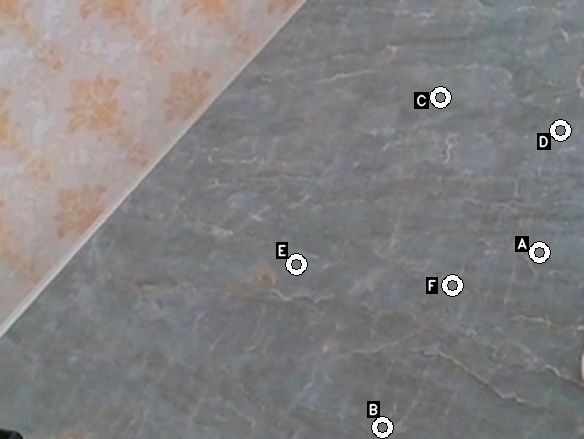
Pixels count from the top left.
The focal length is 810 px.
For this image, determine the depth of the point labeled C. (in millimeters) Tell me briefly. Somewhere near 537 millimeters.
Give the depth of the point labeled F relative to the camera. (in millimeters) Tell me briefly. Somewhere near 440 millimeters.
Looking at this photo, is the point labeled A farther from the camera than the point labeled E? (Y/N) N
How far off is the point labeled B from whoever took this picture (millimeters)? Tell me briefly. The depth is 407 millimeters.
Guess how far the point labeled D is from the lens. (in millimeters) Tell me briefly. Close to 471 millimeters.
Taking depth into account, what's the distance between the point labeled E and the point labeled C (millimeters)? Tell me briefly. Around 147 millimeters, point to point.
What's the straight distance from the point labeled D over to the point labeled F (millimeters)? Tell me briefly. Estimated: 114 millimeters.
